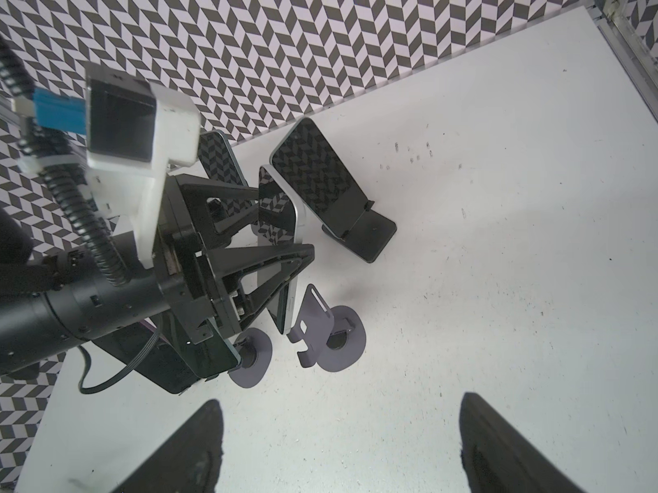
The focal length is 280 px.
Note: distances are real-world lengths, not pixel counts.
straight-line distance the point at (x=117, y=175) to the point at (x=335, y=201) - 10.7 inches.
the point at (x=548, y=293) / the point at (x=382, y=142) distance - 12.8 inches.
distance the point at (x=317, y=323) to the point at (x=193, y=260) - 6.4 inches.
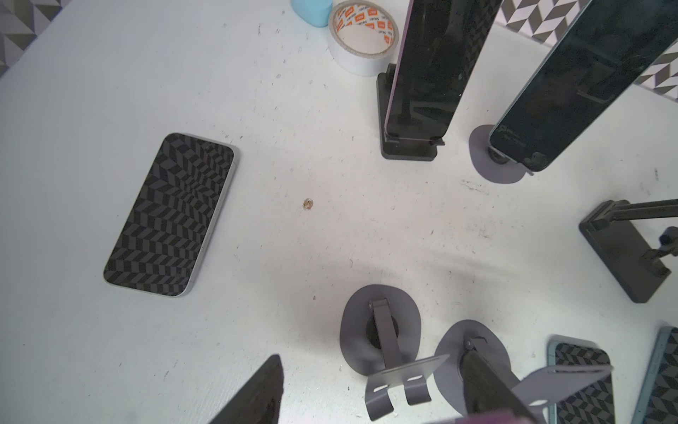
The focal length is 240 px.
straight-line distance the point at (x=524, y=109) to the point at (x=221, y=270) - 13.3 inches.
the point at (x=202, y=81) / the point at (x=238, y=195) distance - 5.7 inches.
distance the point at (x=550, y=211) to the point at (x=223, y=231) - 15.7 inches.
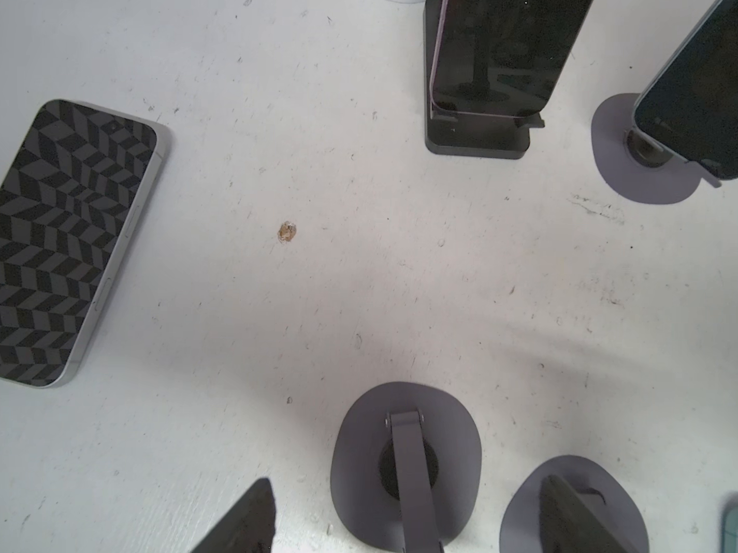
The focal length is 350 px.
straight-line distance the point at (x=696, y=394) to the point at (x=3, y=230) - 16.4 inches.
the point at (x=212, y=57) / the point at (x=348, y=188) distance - 5.0 inches.
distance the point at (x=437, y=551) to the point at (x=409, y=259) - 5.6 inches.
